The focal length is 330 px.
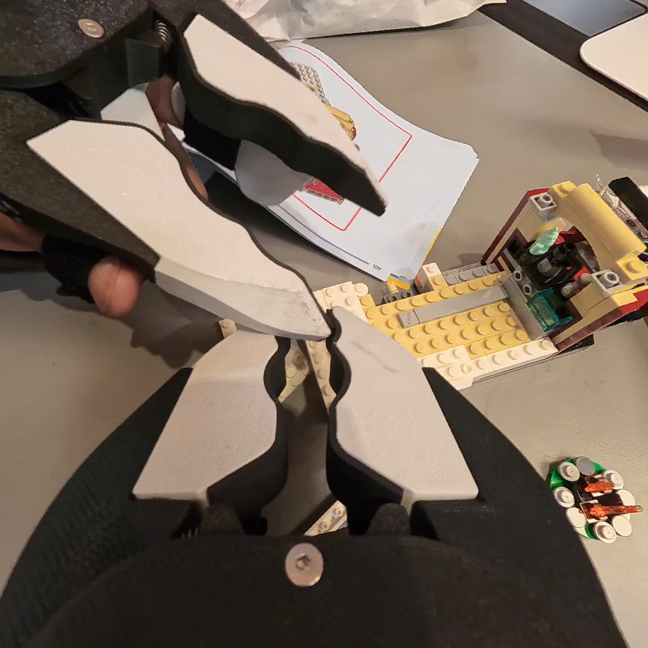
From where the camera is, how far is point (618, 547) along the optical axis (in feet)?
0.470

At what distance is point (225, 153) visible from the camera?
0.144 m

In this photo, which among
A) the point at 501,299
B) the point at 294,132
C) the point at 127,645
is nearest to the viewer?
the point at 127,645

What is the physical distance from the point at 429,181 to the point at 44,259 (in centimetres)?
22.3

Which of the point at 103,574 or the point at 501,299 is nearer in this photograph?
the point at 103,574

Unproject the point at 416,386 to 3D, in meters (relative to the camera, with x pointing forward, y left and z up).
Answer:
(0.089, -0.024, -0.017)

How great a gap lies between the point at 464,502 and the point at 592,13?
47.7cm

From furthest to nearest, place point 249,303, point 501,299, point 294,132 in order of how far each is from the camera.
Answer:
point 501,299 → point 294,132 → point 249,303

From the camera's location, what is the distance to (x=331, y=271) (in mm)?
205

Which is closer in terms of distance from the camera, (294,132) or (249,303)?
(249,303)

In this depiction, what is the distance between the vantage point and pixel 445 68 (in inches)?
11.65

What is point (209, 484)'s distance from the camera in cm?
6.3

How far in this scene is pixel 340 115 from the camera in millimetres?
236

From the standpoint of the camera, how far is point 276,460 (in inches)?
2.79

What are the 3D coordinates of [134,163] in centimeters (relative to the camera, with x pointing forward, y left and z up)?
(8.9, 5.1, 4.3)

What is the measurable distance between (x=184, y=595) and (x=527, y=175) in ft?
0.948

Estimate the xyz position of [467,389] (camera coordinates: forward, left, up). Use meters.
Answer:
(0.174, -0.074, -0.034)

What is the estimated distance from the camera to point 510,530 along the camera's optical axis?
0.190ft

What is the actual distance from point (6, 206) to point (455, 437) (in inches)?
4.76

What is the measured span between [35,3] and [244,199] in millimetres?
146

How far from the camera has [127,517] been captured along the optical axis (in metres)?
0.057

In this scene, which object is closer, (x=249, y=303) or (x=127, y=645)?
(x=127, y=645)

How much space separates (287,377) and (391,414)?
0.096 metres
